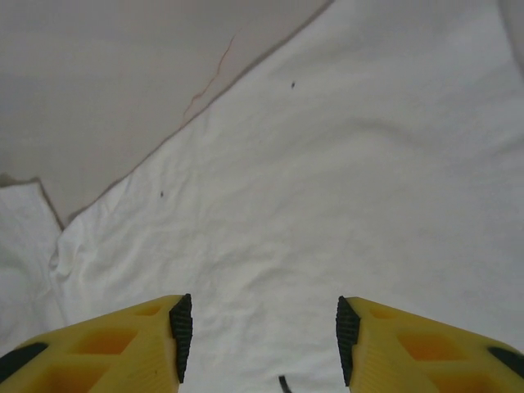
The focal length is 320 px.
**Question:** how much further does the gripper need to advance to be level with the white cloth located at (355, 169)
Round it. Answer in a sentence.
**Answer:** The gripper's remaining advance to be level with the white cloth located at (355, 169) is 0.10 m.

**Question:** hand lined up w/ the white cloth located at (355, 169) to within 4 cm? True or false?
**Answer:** False.

